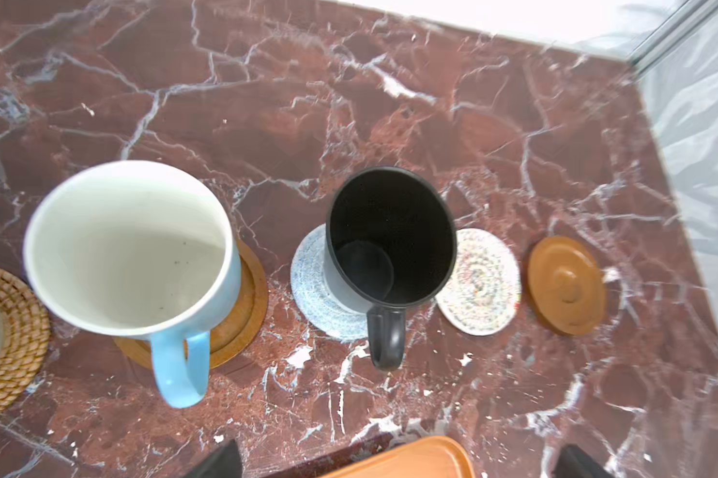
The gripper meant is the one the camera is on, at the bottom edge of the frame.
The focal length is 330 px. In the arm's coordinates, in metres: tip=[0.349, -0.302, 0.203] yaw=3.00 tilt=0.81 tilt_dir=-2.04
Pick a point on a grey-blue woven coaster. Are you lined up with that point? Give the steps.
Grey-blue woven coaster: at (310, 296)
Spot straight below the gripper: (318, 414)
Offset right in the picture ≈ -0.013 m
Offset up in the picture ≈ 0.090 m
Picture right, in the arm's axes = (cos(yaw), sin(yaw)) = (cos(3.00), sin(3.00)) = (-0.990, 0.141)
Picture up, in the arm's axes = (-sin(yaw), cos(yaw)) = (-0.141, -0.990)
Move = offset right · picture right + offset up · picture up = -0.013 · (-0.990, 0.141) + 0.090 · (-0.141, -0.990) = (0.000, -0.091) m
New position = tip + move = (0.349, -0.302) + (0.000, -0.091) = (0.349, -0.393) m
Length of the move = √(0.000² + (-0.091)²) = 0.091 m
Lined up (within 0.02 m)? 0.091 ≥ 0.02, so no
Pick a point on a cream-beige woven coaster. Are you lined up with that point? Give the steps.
Cream-beige woven coaster: at (29, 334)
Spot straight below the gripper: (318, 414)
Offset right in the picture ≈ -0.194 m
Offset up in the picture ≈ 0.052 m
Picture right, in the arm's axes = (cos(yaw), sin(yaw)) = (cos(3.00), sin(3.00)) = (-0.990, 0.141)
Picture up, in the arm's axes = (-sin(yaw), cos(yaw)) = (-0.141, -0.990)
Move = offset right · picture right + offset up · picture up = -0.194 · (-0.990, 0.141) + 0.052 · (-0.141, -0.990) = (0.185, -0.079) m
New position = tip + move = (0.349, -0.302) + (0.185, -0.079) = (0.534, -0.381) m
Length of the move = √(0.185² + (-0.079)²) = 0.201 m
Lined up (within 0.02 m)? 0.201 ≥ 0.02, so no
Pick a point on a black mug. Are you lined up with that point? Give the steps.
Black mug: at (389, 242)
Spot straight below the gripper: (318, 414)
Offset right in the picture ≈ 0.050 m
Offset up in the picture ≈ 0.135 m
Picture right, in the arm's axes = (cos(yaw), sin(yaw)) = (cos(3.00), sin(3.00)) = (-0.990, 0.141)
Picture up, in the arm's axes = (-sin(yaw), cos(yaw)) = (-0.141, -0.990)
Move = offset right · picture right + offset up · picture up = 0.050 · (-0.990, 0.141) + 0.135 · (-0.141, -0.990) = (-0.069, -0.127) m
New position = tip + move = (0.349, -0.302) + (-0.069, -0.127) = (0.280, -0.429) m
Length of the move = √((-0.069)² + (-0.127)²) = 0.145 m
Lined up (within 0.02 m)? 0.145 ≥ 0.02, so no
